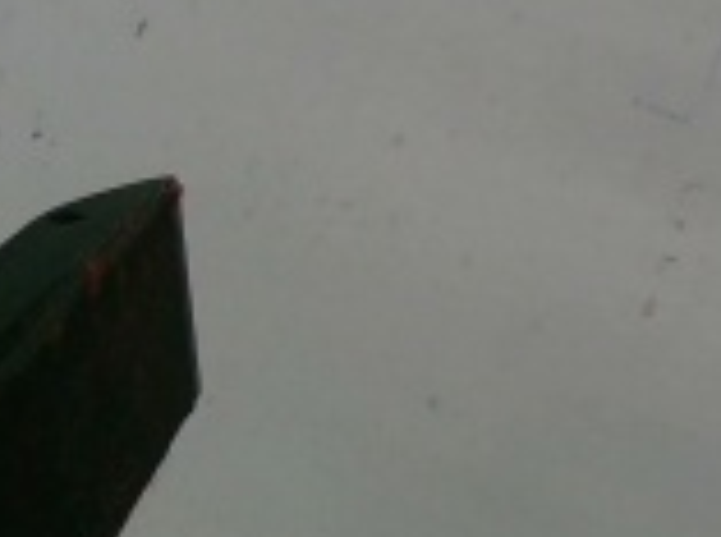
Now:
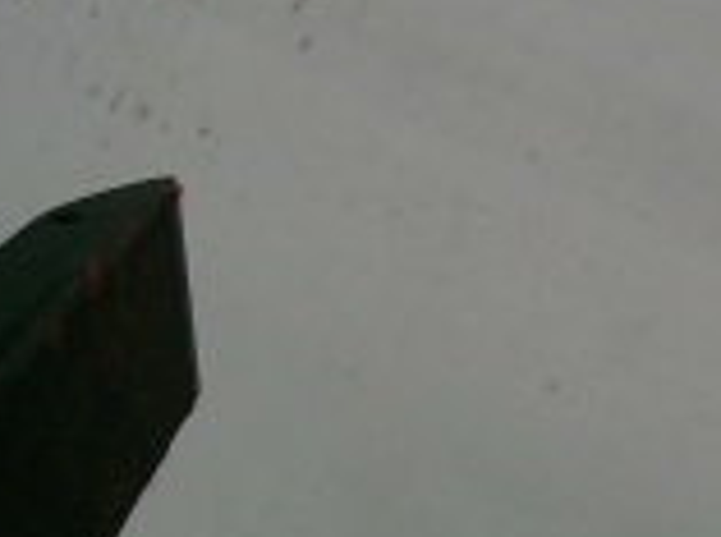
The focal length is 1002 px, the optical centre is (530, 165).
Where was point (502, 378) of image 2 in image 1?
[378, 396]
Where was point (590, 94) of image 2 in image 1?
[459, 64]
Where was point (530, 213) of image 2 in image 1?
[399, 205]
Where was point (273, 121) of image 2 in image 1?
[111, 118]
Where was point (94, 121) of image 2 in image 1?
out of view
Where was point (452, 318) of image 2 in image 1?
[319, 331]
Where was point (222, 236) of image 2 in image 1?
hidden
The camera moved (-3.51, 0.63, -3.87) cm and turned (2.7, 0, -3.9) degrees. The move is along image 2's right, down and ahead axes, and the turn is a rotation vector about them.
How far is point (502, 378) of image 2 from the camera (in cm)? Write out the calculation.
Same point in image 1: (378, 396)
Lens distortion: small
With the camera's turn undone = (378, 396) rotated by (-2.7, 0, 3.9) degrees = (359, 435)
Disparity in x = 359 − 502 = -143 px
Pixels from centre = 359 − 530 = -171 px
Depth = (focal length × move right − pixels from centre × move ahead) ÷ disparity = (1002 × (-3.51) − (-171) × (-3.87)) ÷ (-143) = (-3517.02 − 661.77) ÷ (-143) = -4178.79 ÷ (-143) = 29.2 cm
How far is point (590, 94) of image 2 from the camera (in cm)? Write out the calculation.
Same point in image 1: (459, 64)
Lens distortion: small
With the camera's turn undone = (459, 64) rotated by (-2.7, 0, 3.9) degrees = (465, 107)
Disparity in x = 465 − 590 = -125 px
Pixels from centre = 465 − 530 = -65 px
Depth = (focal length × move right − pixels from centre × move ahead) ÷ disparity = (1002 × (-3.51) − (-65) × (-3.87)) ÷ (-125) = (-3517.02 − 251.55) ÷ (-125) = -3768.57 ÷ (-125) = 30.1 cm
